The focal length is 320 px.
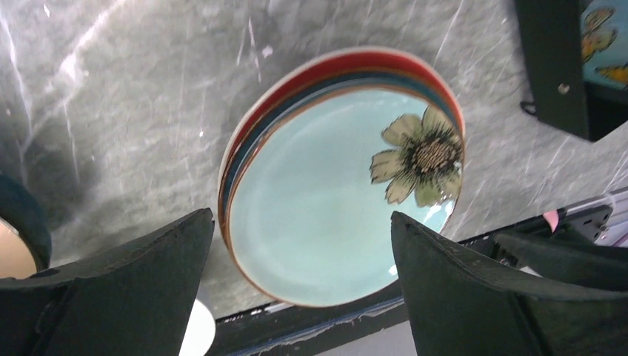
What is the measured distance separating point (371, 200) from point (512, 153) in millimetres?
194

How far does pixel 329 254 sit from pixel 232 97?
152 mm

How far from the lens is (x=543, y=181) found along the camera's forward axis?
39.2cm

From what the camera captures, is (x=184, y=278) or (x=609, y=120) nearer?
(x=184, y=278)

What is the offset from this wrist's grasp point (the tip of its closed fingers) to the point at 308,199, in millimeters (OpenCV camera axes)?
(2, -2, 96)

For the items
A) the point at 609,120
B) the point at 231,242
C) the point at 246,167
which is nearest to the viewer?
the point at 246,167

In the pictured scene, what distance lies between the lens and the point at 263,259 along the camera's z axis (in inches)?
9.83

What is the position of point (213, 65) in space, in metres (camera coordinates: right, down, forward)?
(-0.068, -0.078, 0.217)

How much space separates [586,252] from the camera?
0.221m

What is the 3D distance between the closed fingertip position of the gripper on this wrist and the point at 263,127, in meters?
0.074

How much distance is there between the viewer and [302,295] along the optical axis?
0.279 metres

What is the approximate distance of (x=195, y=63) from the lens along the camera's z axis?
212mm

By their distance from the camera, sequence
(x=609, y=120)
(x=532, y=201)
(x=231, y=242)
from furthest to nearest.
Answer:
1. (x=532, y=201)
2. (x=609, y=120)
3. (x=231, y=242)

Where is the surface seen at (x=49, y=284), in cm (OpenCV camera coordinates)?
(-5.3, 2.1, 6.3)

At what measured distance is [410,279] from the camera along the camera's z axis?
11.6 centimetres

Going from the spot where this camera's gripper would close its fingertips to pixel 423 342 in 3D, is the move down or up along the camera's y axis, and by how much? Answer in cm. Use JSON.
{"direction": "down", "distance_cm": 3.5}

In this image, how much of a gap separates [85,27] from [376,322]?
0.427m

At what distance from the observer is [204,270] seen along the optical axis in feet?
0.987

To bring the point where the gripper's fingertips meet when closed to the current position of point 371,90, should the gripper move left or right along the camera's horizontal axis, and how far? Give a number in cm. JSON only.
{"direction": "right", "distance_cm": 4.4}

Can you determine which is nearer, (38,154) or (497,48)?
(38,154)

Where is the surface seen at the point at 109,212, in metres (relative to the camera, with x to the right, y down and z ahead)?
(-0.157, 0.025, 0.244)

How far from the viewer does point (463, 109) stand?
0.299m

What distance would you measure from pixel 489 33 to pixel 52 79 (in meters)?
0.323

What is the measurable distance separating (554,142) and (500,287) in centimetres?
38.6

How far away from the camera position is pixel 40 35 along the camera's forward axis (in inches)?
7.14

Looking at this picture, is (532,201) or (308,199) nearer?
(308,199)

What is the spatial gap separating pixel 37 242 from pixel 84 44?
118 millimetres
